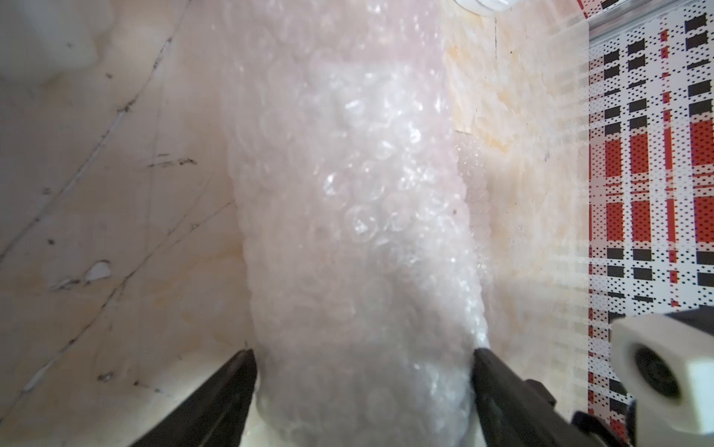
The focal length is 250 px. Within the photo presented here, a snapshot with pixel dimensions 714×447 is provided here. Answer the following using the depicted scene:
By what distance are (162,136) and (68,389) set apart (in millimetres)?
89

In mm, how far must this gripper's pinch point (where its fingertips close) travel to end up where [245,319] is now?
59

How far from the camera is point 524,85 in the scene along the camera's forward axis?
30.9cm

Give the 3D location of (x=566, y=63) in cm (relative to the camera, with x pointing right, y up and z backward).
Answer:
(34.2, 24.4, -41.4)

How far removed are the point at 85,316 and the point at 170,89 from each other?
0.085 metres

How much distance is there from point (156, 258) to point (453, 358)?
0.117 metres

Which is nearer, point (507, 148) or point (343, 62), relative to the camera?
point (343, 62)

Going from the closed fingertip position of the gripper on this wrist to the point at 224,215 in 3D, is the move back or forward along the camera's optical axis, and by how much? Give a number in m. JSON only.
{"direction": "forward", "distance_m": 0.018}

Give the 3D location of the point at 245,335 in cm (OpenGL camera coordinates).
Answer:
(-5.4, -5.0, -11.7)

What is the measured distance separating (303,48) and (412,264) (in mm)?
66

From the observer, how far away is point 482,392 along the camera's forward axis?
8.4 centimetres

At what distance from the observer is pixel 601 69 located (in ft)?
1.703

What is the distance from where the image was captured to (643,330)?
0.368ft

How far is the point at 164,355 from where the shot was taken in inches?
3.94

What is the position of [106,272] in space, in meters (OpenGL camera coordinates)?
(-0.092, -0.017, -0.091)

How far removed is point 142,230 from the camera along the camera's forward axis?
0.097 metres

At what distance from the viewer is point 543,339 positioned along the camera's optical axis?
323 mm

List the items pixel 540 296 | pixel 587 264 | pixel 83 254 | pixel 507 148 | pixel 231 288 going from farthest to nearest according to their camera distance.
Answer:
pixel 587 264
pixel 540 296
pixel 507 148
pixel 231 288
pixel 83 254

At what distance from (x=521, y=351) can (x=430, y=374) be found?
274 mm

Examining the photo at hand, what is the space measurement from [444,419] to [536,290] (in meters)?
0.307

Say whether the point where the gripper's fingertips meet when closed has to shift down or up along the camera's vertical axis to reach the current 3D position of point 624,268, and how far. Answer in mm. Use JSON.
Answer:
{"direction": "down", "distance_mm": 30}

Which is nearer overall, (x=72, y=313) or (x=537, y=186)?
(x=72, y=313)

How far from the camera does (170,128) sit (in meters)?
0.103

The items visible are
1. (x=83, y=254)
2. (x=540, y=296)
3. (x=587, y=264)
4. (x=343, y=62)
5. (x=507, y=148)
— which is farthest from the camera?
(x=587, y=264)

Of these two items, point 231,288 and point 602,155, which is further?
point 602,155

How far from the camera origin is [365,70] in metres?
0.068

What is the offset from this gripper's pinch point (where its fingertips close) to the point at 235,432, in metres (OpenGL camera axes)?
(-0.042, -0.016, 0.011)
